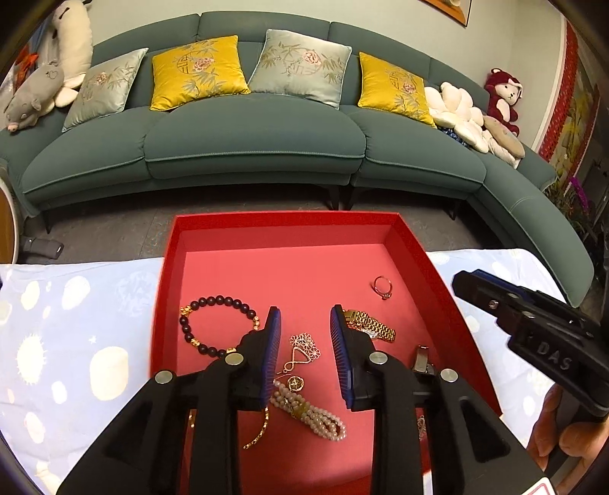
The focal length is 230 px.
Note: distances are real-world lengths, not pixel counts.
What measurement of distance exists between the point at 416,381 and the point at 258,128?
695mm

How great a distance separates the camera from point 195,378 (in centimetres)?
7.2

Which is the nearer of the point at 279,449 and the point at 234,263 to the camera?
the point at 279,449

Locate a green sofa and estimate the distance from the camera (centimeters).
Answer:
(251, 145), 60.0 centimeters

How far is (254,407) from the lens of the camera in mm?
66

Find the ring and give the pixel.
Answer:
[381, 286]

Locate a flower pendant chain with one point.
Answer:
[303,348]

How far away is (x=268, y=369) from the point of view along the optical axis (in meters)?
0.081

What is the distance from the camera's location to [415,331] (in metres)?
0.208

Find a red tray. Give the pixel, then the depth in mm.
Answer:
[168,267], 163 mm

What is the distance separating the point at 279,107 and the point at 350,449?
867 millimetres

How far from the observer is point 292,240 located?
0.248 m

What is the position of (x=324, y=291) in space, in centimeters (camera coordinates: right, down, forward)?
(1.8, 3.4, 22.5)

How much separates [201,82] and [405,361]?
105.7 cm

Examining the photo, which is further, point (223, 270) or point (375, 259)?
point (375, 259)

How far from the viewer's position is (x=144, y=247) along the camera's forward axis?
0.693 meters

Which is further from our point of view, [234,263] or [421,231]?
[421,231]

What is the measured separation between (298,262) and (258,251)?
4.3cm

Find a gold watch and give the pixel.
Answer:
(371,328)

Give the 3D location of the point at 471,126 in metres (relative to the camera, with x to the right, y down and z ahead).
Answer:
(1.033, -0.808, 1.030)

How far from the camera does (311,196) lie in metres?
1.021

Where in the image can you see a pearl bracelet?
[310, 415]

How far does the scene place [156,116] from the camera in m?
0.612
